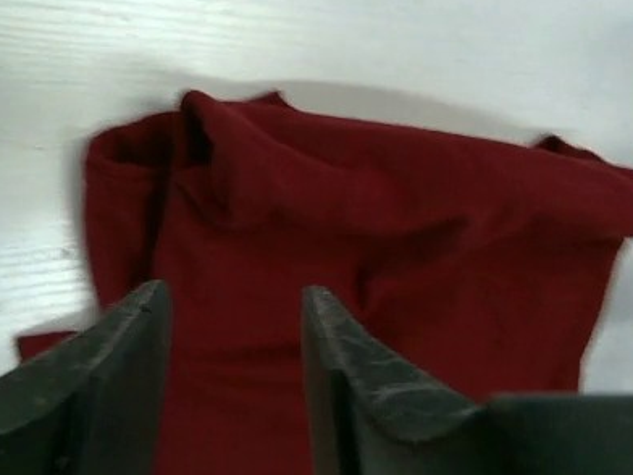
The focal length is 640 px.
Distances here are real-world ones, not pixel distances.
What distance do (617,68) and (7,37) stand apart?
30.7 centimetres

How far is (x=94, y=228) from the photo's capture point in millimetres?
224

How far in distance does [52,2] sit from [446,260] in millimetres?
178

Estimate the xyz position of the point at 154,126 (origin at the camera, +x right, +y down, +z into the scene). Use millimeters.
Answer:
(-59, -40, 226)

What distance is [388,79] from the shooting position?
0.927ft

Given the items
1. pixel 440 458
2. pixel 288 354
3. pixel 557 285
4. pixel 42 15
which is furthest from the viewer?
pixel 557 285

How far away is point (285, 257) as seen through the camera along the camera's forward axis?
0.249 m

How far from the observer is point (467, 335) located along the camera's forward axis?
0.303 m

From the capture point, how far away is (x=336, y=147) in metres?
0.226

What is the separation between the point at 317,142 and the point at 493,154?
0.227 ft

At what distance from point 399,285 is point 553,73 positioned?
0.147m

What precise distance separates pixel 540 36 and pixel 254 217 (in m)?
0.190

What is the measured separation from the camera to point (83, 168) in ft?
0.735

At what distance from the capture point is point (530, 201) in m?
0.250

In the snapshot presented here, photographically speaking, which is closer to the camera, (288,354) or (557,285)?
(288,354)

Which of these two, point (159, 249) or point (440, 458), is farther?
point (159, 249)

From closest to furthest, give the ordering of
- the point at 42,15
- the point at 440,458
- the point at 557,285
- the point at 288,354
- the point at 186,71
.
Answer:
the point at 440,458 < the point at 42,15 < the point at 186,71 < the point at 288,354 < the point at 557,285

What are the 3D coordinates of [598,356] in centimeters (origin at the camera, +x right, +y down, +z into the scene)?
(17.3, 7.3, 40.9)

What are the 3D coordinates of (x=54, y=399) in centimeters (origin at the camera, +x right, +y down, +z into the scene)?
(-3.4, 2.1, 7.8)

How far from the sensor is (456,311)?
0.972ft

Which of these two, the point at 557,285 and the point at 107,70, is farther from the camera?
the point at 557,285

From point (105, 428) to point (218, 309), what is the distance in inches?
6.00

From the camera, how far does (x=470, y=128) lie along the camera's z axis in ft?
1.026
